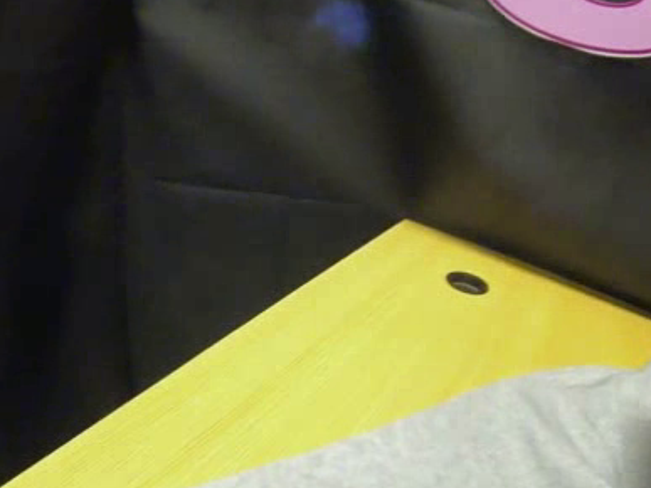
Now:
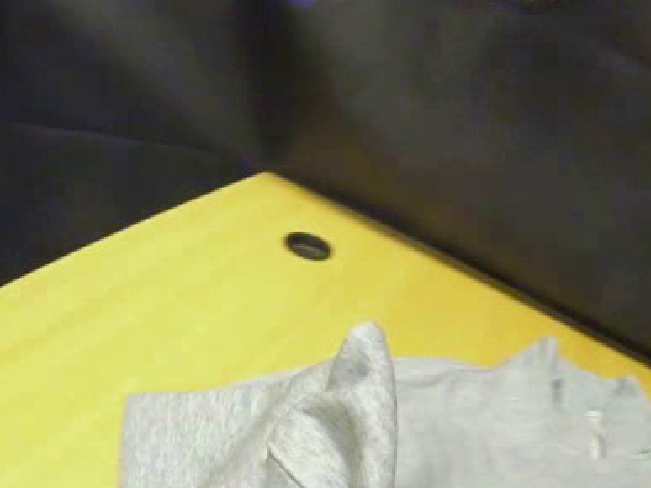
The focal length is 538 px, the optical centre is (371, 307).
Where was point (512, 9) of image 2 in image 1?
[619, 65]
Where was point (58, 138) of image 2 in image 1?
[208, 194]
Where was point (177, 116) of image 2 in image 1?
[327, 171]
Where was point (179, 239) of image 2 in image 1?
[371, 279]
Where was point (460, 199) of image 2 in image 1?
[588, 231]
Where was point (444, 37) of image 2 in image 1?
[566, 95]
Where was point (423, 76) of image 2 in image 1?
[550, 128]
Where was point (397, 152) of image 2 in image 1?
[532, 194]
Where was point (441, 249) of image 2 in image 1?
[574, 275]
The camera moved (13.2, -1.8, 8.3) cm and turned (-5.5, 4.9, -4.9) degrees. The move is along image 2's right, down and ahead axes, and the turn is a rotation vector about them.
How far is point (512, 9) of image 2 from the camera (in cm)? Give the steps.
Match in image 1: (619, 65)
Lens distortion: too large to triangulate
Estimated depth ≈ 41.1 cm
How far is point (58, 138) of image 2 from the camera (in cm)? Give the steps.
Match in image 1: (208, 194)
Lens distortion: too large to triangulate
Estimated depth ≈ 55.5 cm
